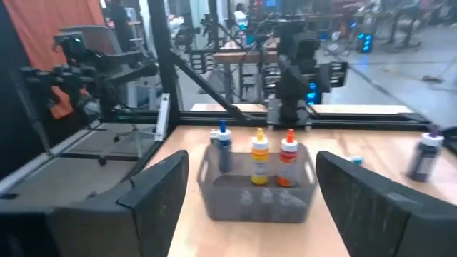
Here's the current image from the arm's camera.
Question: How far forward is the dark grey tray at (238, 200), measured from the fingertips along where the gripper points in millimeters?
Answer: about 212 mm

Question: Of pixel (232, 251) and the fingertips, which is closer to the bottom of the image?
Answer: pixel (232, 251)

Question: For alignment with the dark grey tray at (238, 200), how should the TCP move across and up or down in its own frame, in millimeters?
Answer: right: 6 mm, down: 185 mm

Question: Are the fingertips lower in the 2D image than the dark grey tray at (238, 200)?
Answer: no

